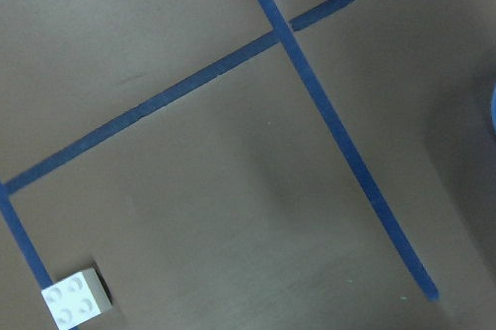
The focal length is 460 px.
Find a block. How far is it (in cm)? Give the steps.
Pixel: (78, 298)
Opposite edges: (66, 277), (87, 320)
Size in pixels = √((87 − 66)² + (320 − 277)²) = 48 px
Physical size ≈ 3.3 cm
Distance = focal length × physical size / size in pixels = 460 × 3.3 / 48 = 31.6 cm
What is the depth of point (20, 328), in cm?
33.8
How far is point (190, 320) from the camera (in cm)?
33.1
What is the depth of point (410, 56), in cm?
32.4
